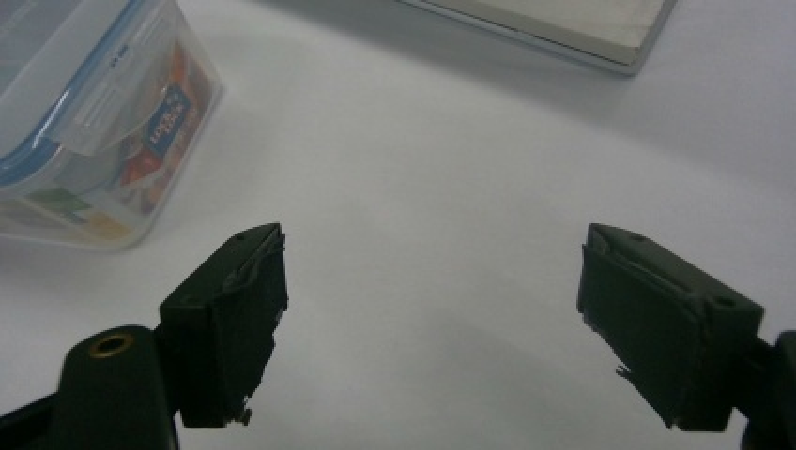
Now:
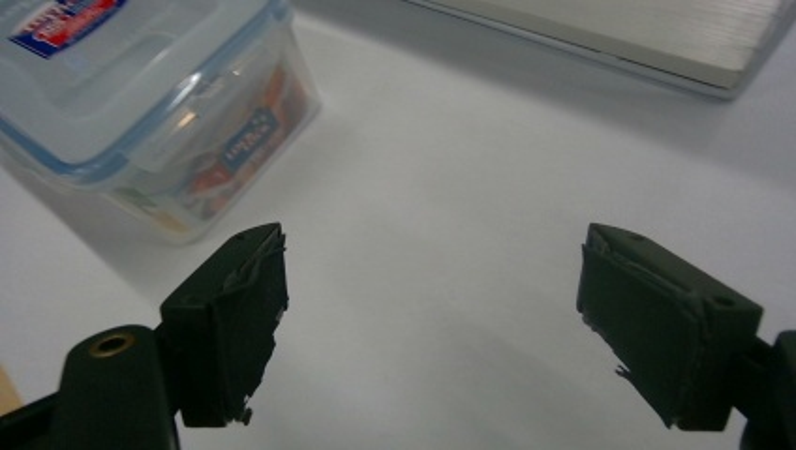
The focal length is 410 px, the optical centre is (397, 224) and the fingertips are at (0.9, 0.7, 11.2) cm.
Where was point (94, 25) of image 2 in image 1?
out of view
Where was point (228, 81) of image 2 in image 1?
[136, 53]
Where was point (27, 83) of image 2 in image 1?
out of view
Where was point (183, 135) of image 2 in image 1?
[107, 113]
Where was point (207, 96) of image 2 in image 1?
[120, 70]
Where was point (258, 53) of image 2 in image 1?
[157, 24]
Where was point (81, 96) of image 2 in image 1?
out of view
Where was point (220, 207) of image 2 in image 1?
[158, 198]
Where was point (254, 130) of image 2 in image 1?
[170, 110]
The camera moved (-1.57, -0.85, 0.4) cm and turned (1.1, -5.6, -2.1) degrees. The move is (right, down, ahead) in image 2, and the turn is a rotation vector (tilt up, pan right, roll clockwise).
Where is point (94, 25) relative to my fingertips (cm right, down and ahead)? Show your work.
Match in image 1: out of view, so can't triangulate
Depth ≈ 18.5 cm
Right of the camera ≈ -13.8 cm
Down from the camera ≈ -9.1 cm
Offset = (right, down, depth) − fingertips = (-13.8, -9.1, 18.5) − (0.9, 0.7, 11.2) = (-14.7, -9.8, 7.3) cm
If I closed now, would that point be between the fingertips? no
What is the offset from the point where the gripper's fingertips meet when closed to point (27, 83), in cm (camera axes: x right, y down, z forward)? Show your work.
Match in image 1: out of view, so can't triangulate
Depth ≈ 17.4 cm
Right of the camera ≈ -15.9 cm
Down from the camera ≈ -6.1 cm
Offset = (right, down, depth) − fingertips = (-15.9, -6.1, 17.4) − (0.9, 0.7, 11.2) = (-16.8, -6.8, 6.2) cm
If I closed now, would that point be between the fingertips? no
